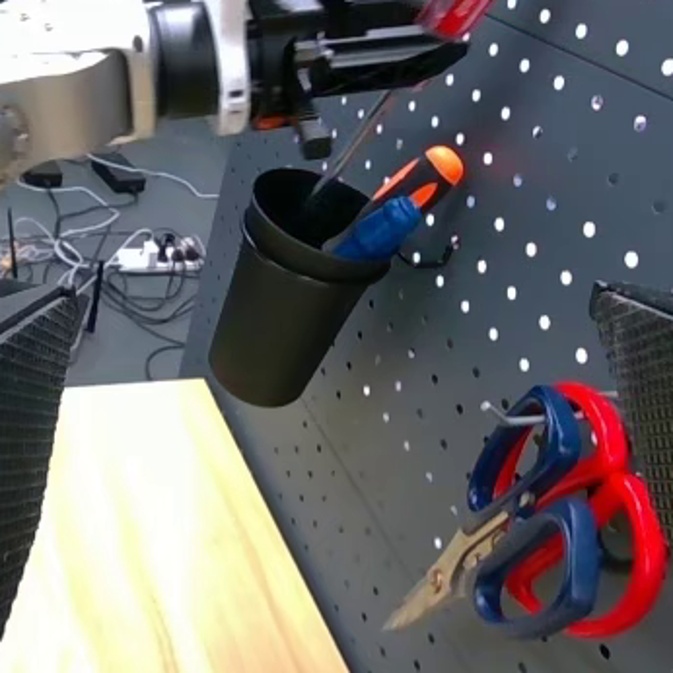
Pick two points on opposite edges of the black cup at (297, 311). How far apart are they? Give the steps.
Real size ≈ 12.3 cm
Edges: (274, 406), (331, 180)
Size in the image = √((331 − 274)² + (406 − 180)²) = 233 px
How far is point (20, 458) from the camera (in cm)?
8.2
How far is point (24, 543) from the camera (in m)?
0.08
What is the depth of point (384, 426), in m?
0.43
